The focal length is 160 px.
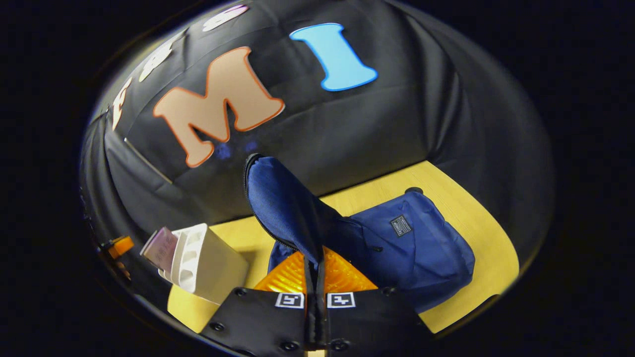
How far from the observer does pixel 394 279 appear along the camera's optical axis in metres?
0.193

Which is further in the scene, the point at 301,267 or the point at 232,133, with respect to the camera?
the point at 232,133

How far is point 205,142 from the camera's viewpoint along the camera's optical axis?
0.387 meters

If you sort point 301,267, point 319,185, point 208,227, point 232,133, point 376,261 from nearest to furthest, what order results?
point 301,267, point 376,261, point 208,227, point 232,133, point 319,185

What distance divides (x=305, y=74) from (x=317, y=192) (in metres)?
0.428

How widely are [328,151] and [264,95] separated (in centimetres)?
25.9

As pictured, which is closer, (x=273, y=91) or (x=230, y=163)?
(x=273, y=91)

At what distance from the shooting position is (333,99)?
36.1 cm

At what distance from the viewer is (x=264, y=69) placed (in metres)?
0.290

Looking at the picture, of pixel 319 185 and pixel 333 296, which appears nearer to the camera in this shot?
pixel 333 296

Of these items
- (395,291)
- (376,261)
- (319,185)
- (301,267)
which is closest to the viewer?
(395,291)

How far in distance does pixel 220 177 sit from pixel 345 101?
486mm

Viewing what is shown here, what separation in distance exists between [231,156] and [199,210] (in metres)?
0.389

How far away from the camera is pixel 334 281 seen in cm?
8.4

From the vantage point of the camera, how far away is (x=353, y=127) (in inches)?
16.27

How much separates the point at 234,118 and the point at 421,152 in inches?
24.80

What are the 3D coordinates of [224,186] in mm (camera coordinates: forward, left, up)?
(512, 339, -14)

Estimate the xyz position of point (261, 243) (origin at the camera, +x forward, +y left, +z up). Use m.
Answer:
(0.467, 0.186, -0.227)

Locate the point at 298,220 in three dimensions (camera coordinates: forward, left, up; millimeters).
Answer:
(114, 14, -32)

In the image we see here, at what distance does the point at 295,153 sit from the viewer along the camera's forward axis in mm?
457

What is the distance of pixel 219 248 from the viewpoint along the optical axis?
324 millimetres

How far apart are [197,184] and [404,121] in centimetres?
77.4

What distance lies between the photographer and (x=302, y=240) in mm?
109
